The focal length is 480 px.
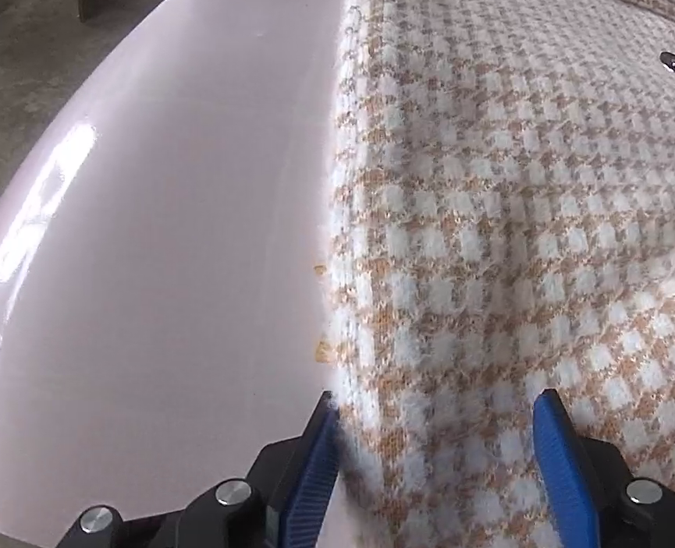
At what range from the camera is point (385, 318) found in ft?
0.38

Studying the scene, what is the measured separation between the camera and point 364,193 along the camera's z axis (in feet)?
0.42

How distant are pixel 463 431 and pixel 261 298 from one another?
0.06 meters

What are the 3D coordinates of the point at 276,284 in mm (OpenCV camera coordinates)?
(-16, 3, 127)

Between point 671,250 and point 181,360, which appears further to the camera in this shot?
point 671,250

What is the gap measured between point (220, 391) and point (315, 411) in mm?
25

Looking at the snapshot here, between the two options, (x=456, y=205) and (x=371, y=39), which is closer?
(x=456, y=205)

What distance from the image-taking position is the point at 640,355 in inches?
4.59

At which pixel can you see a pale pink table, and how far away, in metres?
(167, 179), 0.138 metres

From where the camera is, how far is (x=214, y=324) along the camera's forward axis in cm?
12.1

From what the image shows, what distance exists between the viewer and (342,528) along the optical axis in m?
0.10

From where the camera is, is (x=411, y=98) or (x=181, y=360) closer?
(x=181, y=360)

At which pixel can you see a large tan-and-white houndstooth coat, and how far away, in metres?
(557, 179), 0.145 metres

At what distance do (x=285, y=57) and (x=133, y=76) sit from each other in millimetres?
58

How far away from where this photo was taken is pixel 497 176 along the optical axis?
0.461ft

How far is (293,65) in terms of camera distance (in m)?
0.16

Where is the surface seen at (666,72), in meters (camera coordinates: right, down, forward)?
(0.166, -0.110, 0.192)

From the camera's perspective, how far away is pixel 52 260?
125 mm
